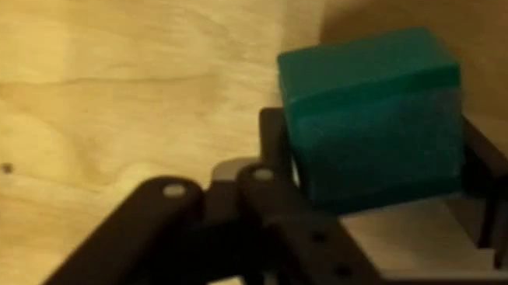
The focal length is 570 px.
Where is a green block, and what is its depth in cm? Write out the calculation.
Position in the image: (374, 58)
Edge pixels: (288, 137), (460, 105)
Apparent size = sqrt((460 - 288)**2 + (137 - 105)**2) = 175 px
True size ~ 4.3 cm
Distance from the camera = focal length * true size / apparent size = 570 * 4.3 / 175 = 14.0 cm
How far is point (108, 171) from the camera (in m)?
0.243
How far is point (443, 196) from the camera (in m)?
0.146
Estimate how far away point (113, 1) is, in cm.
21.7
